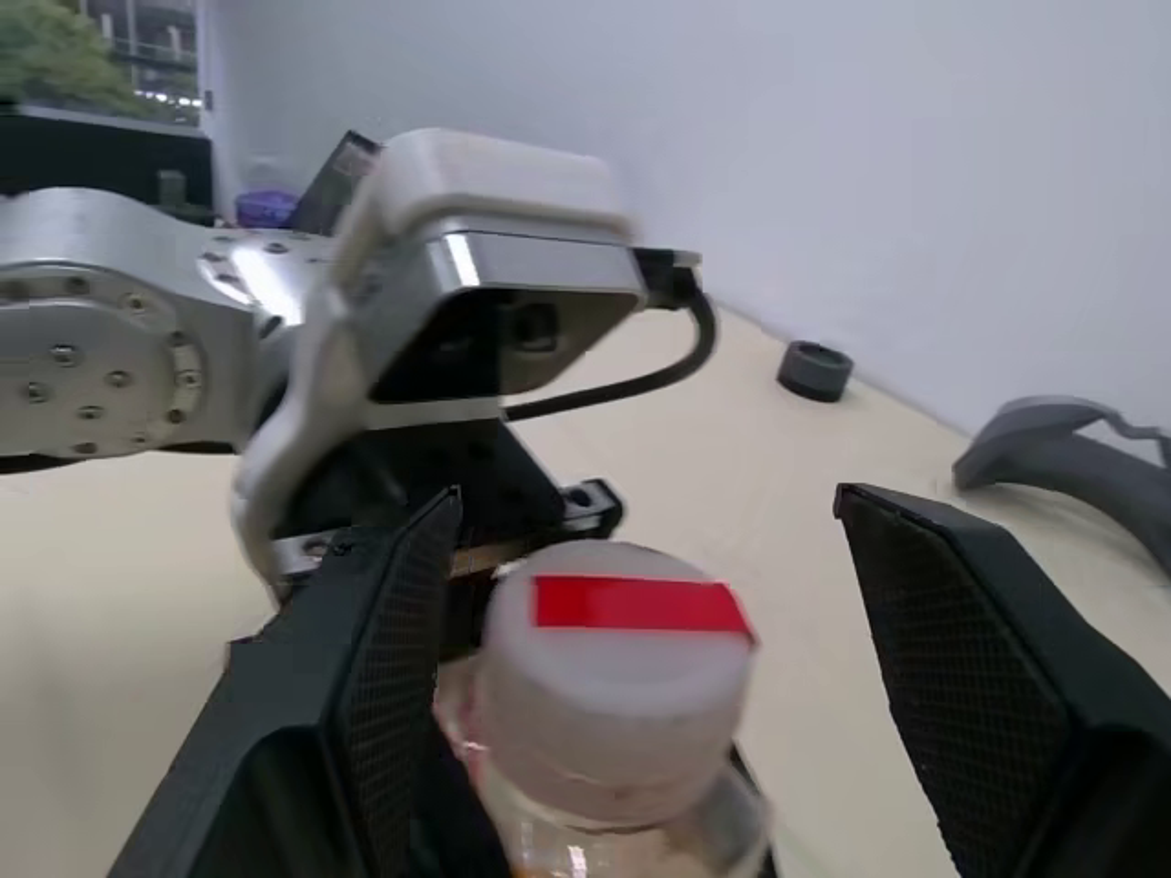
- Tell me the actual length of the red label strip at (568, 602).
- The longest measurement of the red label strip at (568, 602) is around 30 millimeters.
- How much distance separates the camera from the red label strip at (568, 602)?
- The red label strip at (568, 602) is at a depth of 102 millimeters.
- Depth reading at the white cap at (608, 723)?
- The distance between the lens and the white cap at (608, 723) is 90 millimeters.
